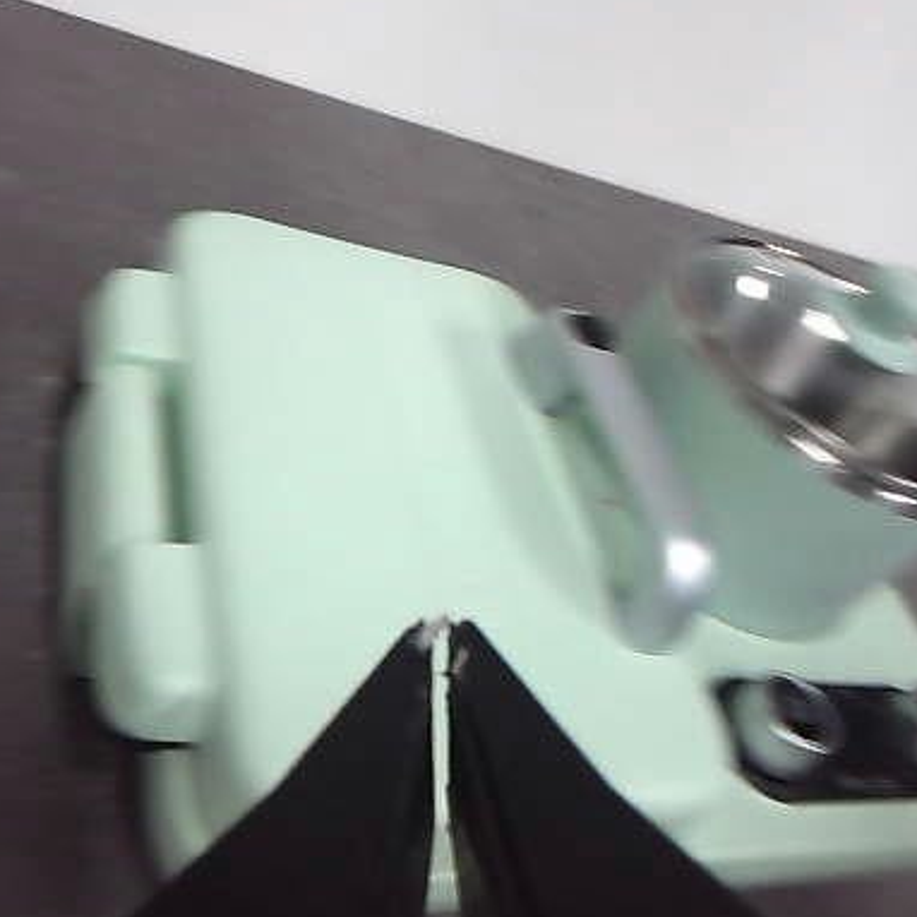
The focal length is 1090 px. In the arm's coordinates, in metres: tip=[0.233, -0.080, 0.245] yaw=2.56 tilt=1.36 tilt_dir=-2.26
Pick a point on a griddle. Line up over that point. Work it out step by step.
Griddle: at (339, 466)
Where the gripper would land: below the picture
Error right in the picture ≈ 0.020 m
Error up in the picture ≈ 0.190 m
Picture right, in the arm's axes = (cos(yaw), sin(yaw)) = (cos(2.56), sin(2.56)) = (-0.836, 0.549)
Picture up, in the arm's axes = (-sin(yaw), cos(yaw)) = (-0.549, -0.836)
Move = error right × picture right + error up × picture up = 0.020 × (-0.836, 0.549) + 0.190 × (-0.549, -0.836) = (-0.121, -0.148) m
Goal = tip + move = (0.233, -0.080) + (-0.121, -0.148) = (0.112, -0.228) m
Distance to move = √((-0.121)² + (-0.148)²) = 0.191 m
Lined up to begin with (within 0.02 m)? 0.191 ≥ 0.02, so no
